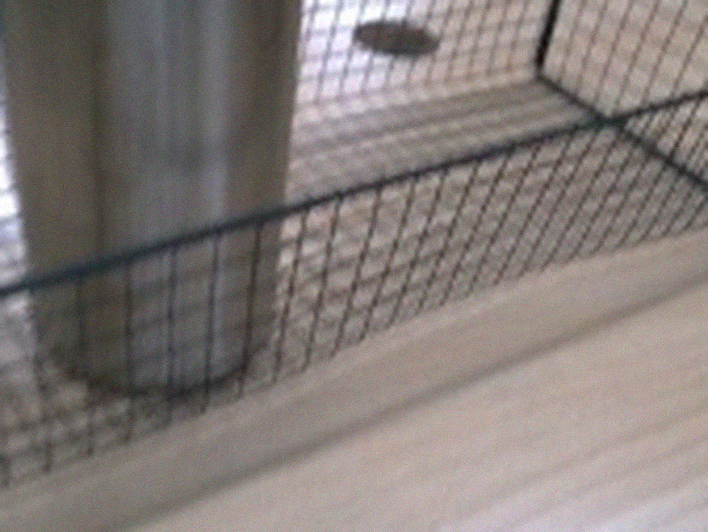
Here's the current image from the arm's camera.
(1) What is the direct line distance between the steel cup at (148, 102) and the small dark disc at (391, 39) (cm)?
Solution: About 33.2 centimetres.
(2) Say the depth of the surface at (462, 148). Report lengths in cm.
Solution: About 45.7 centimetres.
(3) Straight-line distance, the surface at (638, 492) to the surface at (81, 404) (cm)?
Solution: About 18.4 centimetres.
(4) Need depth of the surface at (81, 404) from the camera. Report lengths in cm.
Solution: About 29.3 centimetres.
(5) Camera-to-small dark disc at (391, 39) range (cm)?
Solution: About 54.2 centimetres.
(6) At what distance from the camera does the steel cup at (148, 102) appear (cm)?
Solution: About 23.0 centimetres.
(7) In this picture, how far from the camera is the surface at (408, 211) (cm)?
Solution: About 40.4 centimetres.
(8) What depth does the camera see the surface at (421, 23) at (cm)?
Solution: About 56.2 centimetres.
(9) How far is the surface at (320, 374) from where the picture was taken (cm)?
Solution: About 32.2 centimetres.
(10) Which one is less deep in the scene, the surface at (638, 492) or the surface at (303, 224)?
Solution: The surface at (638, 492).
